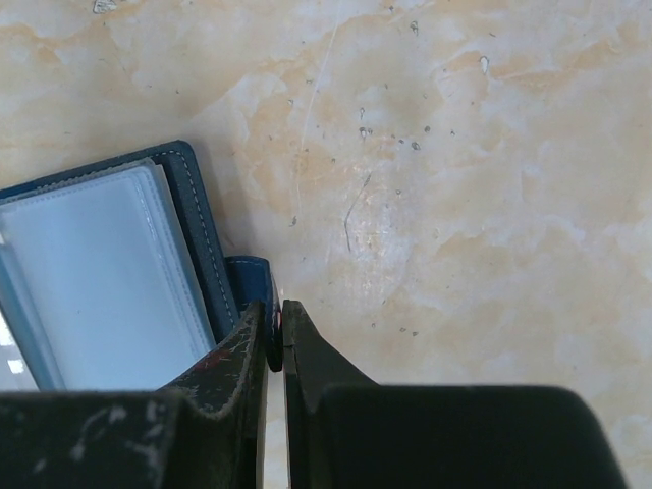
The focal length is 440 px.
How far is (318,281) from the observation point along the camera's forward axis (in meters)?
0.18

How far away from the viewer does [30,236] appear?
14.5 cm

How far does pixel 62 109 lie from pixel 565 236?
7.94 inches

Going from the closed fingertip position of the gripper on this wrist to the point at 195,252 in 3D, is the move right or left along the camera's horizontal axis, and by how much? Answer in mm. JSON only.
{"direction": "left", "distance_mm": 33}

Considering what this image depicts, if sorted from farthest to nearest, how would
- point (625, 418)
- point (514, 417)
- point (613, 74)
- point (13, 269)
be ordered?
point (625, 418) → point (613, 74) → point (13, 269) → point (514, 417)

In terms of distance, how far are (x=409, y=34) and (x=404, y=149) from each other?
0.136 ft

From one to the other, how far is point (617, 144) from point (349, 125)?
4.32 inches

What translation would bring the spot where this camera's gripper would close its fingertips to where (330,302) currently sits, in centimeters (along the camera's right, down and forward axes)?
(1.8, 0.2, 3.0)

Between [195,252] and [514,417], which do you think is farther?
[195,252]

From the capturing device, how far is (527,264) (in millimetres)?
188

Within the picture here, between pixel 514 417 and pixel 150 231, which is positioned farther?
pixel 150 231

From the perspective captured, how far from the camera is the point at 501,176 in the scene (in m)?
0.18

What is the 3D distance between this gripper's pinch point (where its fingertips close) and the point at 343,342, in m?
0.04

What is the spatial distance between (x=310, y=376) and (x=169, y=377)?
101mm

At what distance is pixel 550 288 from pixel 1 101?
22.5 centimetres

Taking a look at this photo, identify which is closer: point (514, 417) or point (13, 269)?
point (514, 417)

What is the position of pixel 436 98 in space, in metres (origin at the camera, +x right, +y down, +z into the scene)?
(0.041, -0.055, 0.170)

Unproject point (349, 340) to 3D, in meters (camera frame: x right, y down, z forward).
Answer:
(0.009, 0.040, 0.182)

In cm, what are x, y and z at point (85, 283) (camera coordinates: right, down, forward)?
(-8.6, 1.4, 15.1)

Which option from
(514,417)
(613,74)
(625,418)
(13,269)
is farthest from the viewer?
(625,418)

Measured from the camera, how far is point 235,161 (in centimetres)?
16.3

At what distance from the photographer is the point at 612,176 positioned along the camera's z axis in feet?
0.61

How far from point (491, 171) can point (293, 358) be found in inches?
4.85

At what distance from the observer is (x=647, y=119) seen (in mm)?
185

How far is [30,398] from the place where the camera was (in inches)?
1.23

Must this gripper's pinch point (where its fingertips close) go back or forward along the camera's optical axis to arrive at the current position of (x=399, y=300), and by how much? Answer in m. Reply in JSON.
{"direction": "forward", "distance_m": 0.035}

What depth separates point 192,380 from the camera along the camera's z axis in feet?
0.26
